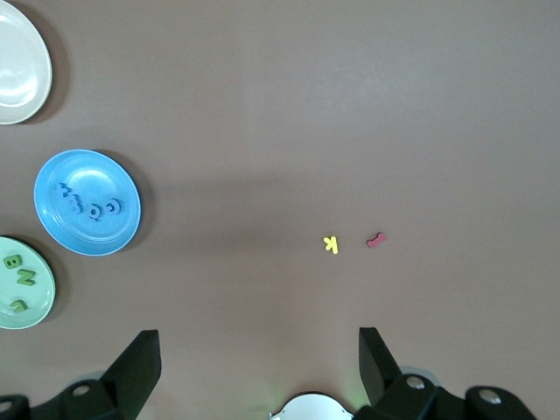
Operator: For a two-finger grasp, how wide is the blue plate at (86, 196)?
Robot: 19.4 centimetres
